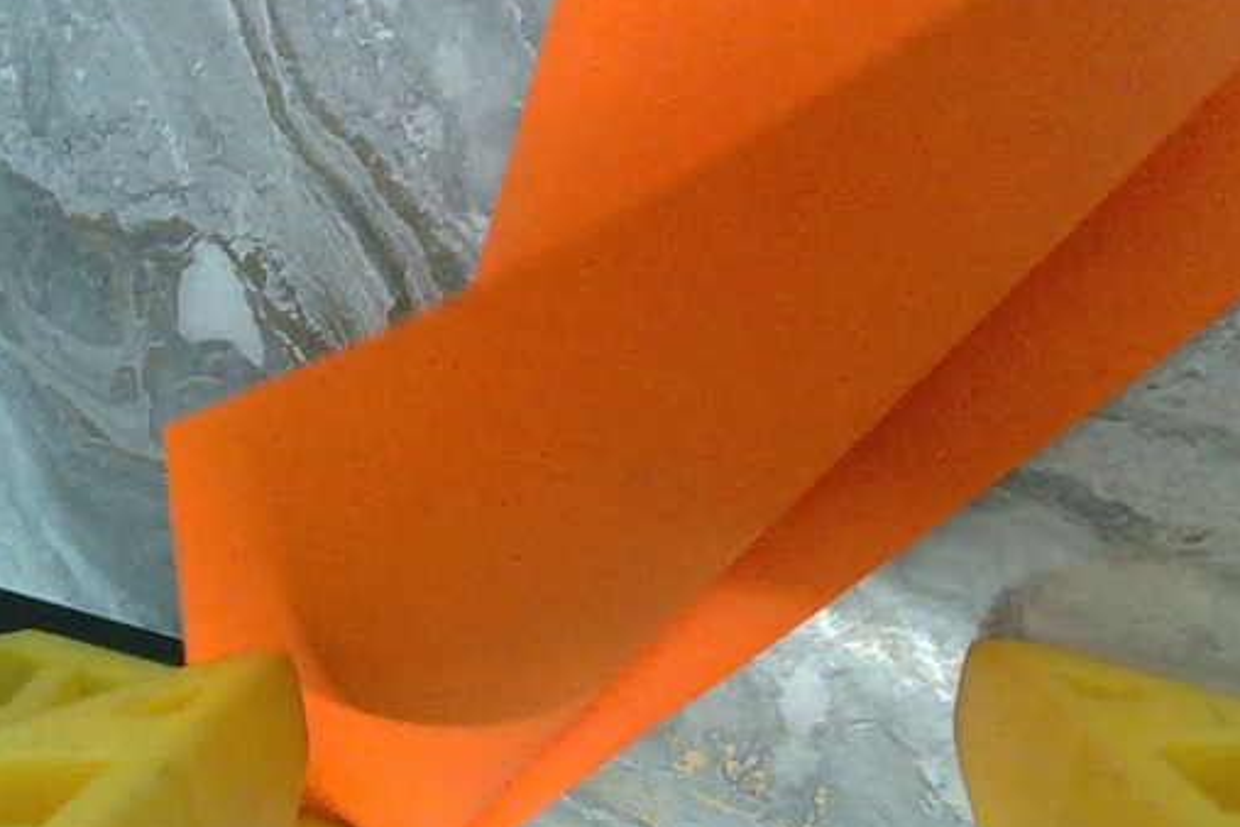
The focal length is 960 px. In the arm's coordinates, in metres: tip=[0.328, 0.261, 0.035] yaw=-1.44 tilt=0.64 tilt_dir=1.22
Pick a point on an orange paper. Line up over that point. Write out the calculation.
Orange paper: pixel (742, 231)
Spot straight below the gripper: (700, 636)
Offset right in the picture ≈ 0.005 m
Offset up in the picture ≈ 0.045 m
Picture right, in the arm's axes = (cos(yaw), sin(yaw)) = (cos(-1.44), sin(-1.44)) = (0.130, -0.991)
Picture up, in the arm's axes = (-sin(yaw), cos(yaw)) = (0.991, 0.130)
Move = offset right * picture right + offset up * picture up = 0.005 * (0.130, -0.991) + 0.045 * (0.991, 0.130) = (0.045, 0.001) m
New position = tip + move = (0.328, 0.261) + (0.045, 0.001) = (0.373, 0.262) m
Distance to move = sqrt(0.045^2 + 0.001^2) = 0.045 m
Lined up before the move (within 0.02 m)? 0.045 >= 0.02, so no
